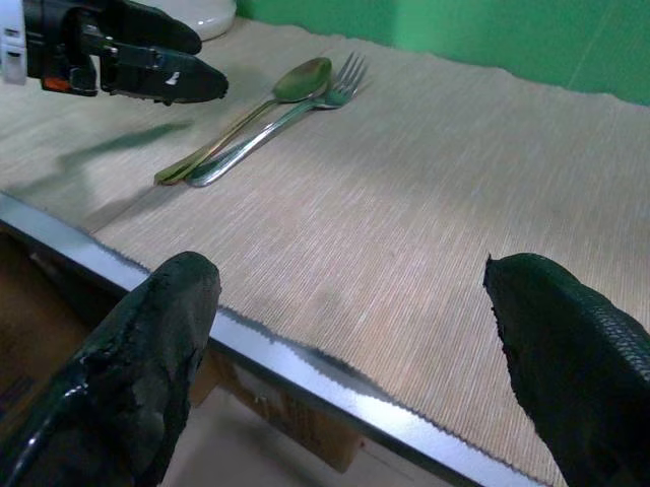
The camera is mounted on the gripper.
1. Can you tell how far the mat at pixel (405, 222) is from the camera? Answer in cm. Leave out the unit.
24.5
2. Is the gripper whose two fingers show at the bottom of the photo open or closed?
It is open, with its two fingers wide apart.
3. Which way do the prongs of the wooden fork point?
The fork looks like shiny metal rather than wood, and its prongs point away from the camera, towards the back of the table.
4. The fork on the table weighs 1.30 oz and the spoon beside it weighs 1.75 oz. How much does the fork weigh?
1.30 oz
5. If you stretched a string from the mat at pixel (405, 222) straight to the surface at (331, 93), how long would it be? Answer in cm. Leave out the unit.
14.6
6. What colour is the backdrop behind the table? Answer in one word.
Green
